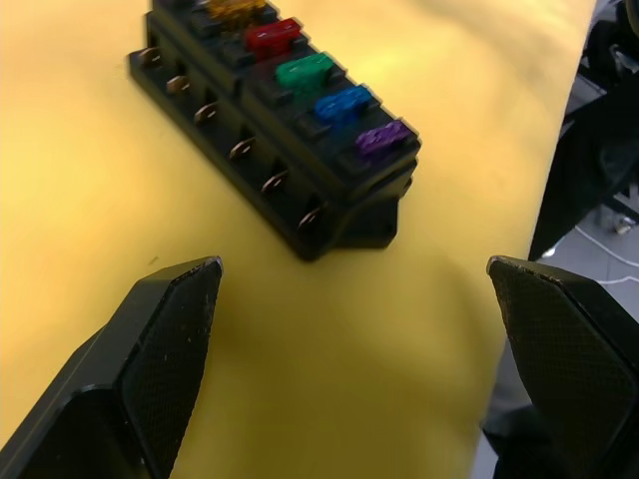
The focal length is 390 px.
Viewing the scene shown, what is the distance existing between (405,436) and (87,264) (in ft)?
0.31

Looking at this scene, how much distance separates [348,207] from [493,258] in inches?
1.59

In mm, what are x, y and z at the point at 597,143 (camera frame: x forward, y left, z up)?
(811, -581, 201)

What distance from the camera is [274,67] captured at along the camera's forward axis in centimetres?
12.0

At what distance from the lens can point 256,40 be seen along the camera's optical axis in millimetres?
119

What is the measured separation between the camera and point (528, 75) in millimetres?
230

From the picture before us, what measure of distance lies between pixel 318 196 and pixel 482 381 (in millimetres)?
72

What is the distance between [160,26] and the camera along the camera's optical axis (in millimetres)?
127

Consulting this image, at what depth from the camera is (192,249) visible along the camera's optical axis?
4.52 inches

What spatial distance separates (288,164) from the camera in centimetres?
11.4

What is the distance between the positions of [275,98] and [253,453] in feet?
0.29

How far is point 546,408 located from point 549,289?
2.3 cm

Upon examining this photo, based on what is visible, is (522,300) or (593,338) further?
(522,300)

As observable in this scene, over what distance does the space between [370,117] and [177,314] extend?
0.08 metres

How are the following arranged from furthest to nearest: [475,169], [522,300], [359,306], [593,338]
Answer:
1. [475,169]
2. [359,306]
3. [522,300]
4. [593,338]

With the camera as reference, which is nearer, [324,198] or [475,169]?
[324,198]

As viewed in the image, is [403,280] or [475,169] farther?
[475,169]

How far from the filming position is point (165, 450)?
2.60 inches

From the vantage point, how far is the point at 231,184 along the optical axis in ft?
0.43

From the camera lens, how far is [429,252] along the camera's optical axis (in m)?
0.13

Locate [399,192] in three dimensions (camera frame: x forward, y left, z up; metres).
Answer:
(0.129, -0.026, 0.016)

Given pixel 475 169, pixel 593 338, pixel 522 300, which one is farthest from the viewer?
pixel 475 169

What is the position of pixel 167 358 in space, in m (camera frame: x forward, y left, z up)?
(0.068, 0.026, -0.021)
